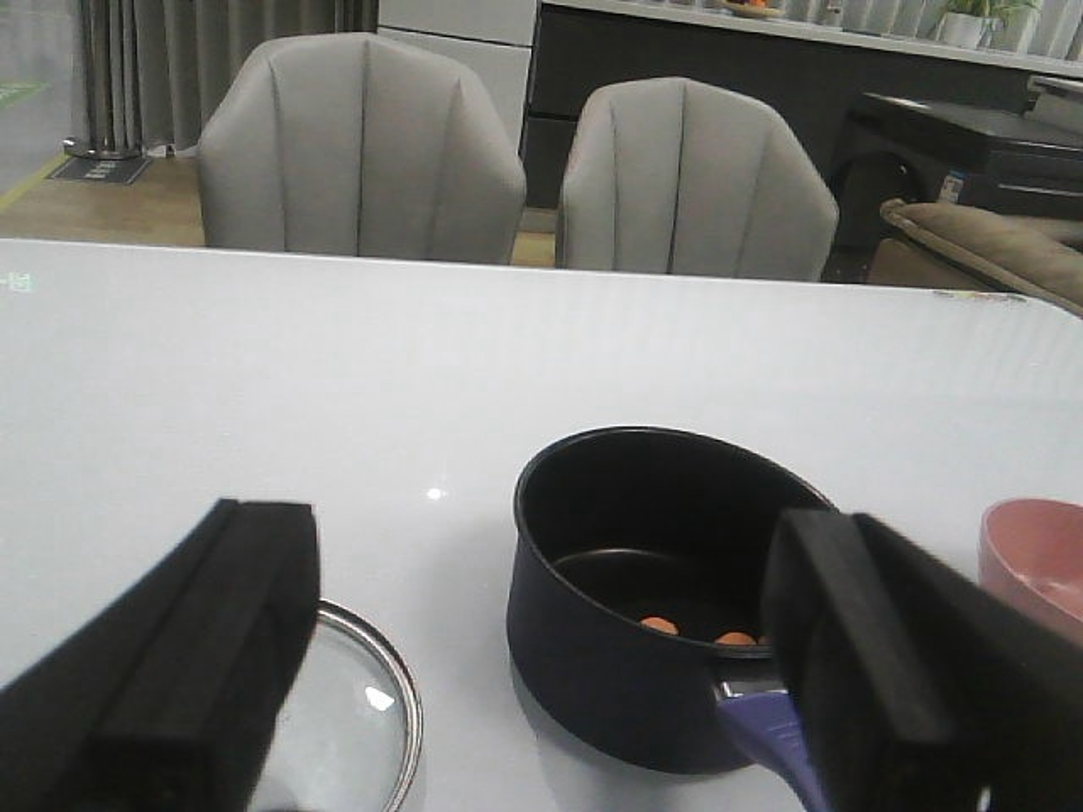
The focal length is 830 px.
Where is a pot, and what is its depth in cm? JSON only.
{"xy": [645, 523], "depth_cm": 49.1}
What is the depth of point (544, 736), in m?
0.383
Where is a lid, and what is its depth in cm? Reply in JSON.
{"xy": [344, 753], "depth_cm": 36.3}
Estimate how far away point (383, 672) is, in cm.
40.2
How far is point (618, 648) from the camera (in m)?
0.339
